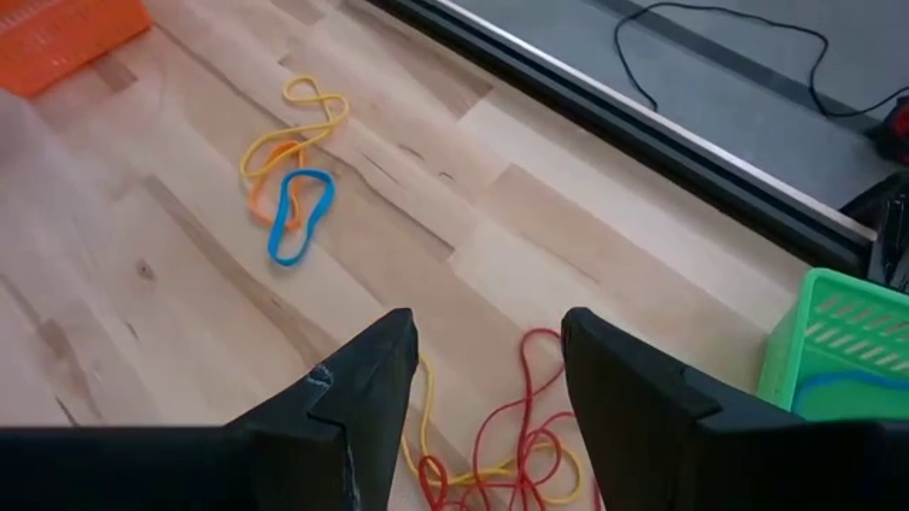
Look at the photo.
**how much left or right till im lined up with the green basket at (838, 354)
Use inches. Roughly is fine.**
right: 8

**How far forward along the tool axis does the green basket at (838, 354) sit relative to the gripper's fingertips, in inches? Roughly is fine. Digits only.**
4

